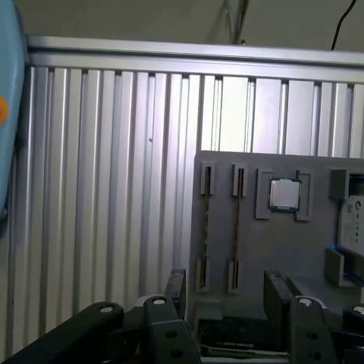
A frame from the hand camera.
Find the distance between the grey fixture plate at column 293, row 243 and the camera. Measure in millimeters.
352 millimeters
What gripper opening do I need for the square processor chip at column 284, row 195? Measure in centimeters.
3.3 centimeters
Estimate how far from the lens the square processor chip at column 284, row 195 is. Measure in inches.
13.3 inches
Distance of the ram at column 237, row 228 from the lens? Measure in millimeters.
348 millimeters
